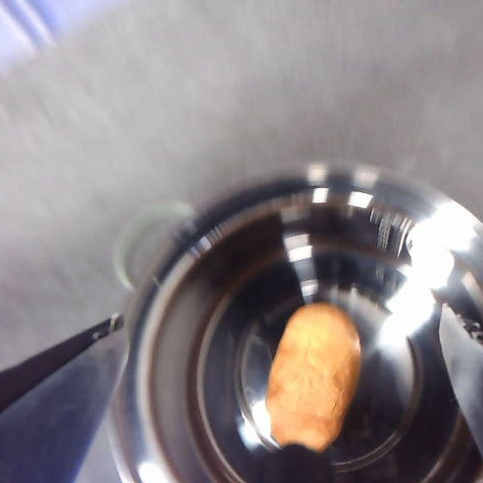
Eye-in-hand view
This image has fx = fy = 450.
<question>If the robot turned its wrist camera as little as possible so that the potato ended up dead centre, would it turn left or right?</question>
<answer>Right.</answer>
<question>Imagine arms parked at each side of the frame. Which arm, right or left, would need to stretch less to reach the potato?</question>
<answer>Right.</answer>
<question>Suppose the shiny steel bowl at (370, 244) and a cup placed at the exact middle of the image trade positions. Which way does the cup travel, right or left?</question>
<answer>Right.</answer>
